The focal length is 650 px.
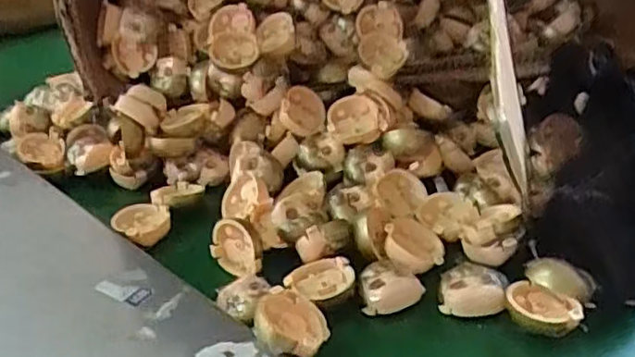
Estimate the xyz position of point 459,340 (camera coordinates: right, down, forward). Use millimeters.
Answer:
(99, 114, 458)

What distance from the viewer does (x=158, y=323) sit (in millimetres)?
456

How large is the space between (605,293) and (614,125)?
0.146m

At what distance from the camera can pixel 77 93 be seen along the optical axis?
2.528 ft

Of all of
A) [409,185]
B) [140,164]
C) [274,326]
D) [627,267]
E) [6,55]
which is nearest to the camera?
[274,326]

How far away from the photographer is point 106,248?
53.7 cm

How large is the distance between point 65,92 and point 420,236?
48.6 centimetres

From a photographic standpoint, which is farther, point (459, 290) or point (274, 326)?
point (459, 290)

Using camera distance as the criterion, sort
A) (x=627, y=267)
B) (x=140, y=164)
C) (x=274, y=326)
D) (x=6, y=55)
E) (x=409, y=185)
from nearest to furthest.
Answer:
(x=274, y=326), (x=627, y=267), (x=409, y=185), (x=140, y=164), (x=6, y=55)

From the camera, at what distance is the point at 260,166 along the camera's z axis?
593 mm

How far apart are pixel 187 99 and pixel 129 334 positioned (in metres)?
0.287

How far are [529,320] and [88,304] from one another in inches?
12.29

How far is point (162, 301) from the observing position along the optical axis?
1.552 feet

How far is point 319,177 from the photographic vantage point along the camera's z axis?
584mm

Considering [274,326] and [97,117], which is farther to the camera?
[97,117]

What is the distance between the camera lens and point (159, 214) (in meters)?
0.582

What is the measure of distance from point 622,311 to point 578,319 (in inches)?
1.98

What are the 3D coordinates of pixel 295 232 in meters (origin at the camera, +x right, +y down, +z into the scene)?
(-0.018, 0.044, 0.527)

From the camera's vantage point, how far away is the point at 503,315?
47.2cm

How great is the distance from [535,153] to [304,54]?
0.247 metres

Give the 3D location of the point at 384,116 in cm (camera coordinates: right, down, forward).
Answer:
(6.3, -5.8, 61.2)

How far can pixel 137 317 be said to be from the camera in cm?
46.0
